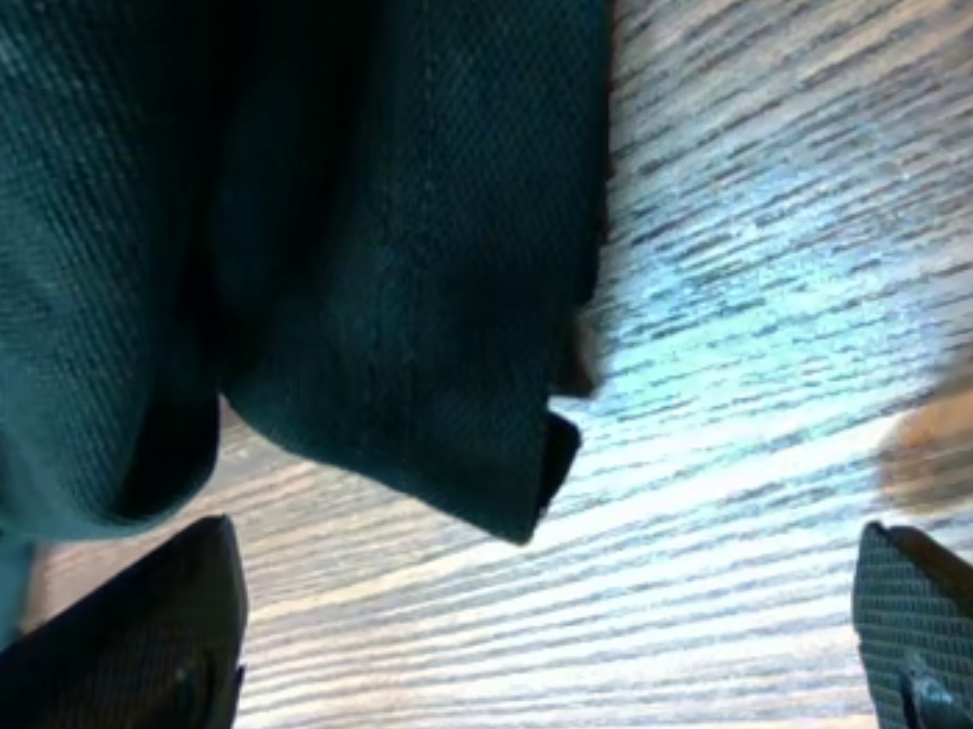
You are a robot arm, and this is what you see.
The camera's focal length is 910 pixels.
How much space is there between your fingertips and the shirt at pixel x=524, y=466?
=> 0.5 in
